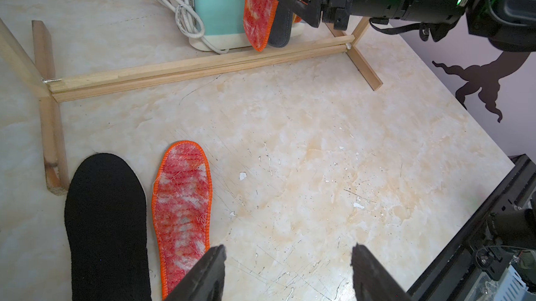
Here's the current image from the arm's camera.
How far are the pincers' tips from the black insole located at (105, 199)?
a: 55.3 cm
b: 112.5 cm
c: 27.2 cm
c
